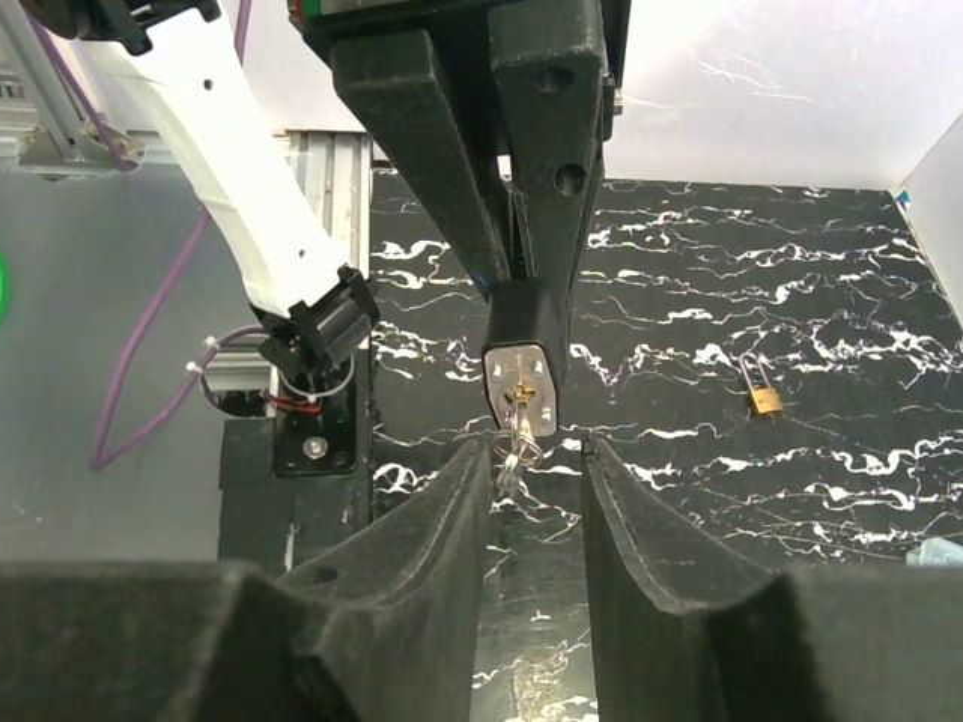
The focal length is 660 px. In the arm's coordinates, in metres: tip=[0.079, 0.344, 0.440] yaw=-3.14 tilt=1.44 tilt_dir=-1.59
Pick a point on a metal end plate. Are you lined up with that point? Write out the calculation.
Metal end plate: pixel (516, 369)
Where the gripper would land if it went straight down: (438, 681)
Error right in the picture: about -0.004 m
Error up in the picture: about 0.024 m
Picture right, in the arm's axes = (cos(yaw), sin(yaw)) = (cos(-3.14), sin(-3.14)) = (-1.000, -0.002)
Picture up, in the arm's axes = (-sin(yaw), cos(yaw)) = (0.002, -1.000)
Move = error right * picture right + error up * picture up = -0.004 * (-1.000, -0.002) + 0.024 * (0.002, -1.000) = (0.004, -0.024) m
Goal = tip + move = (0.079, 0.344) + (0.004, -0.024) = (0.083, 0.320) m
Length of the move = sqrt(0.004^2 + (-0.024)^2) = 0.024 m
Lined up (within 0.02 m)? 0.024 >= 0.02, so no
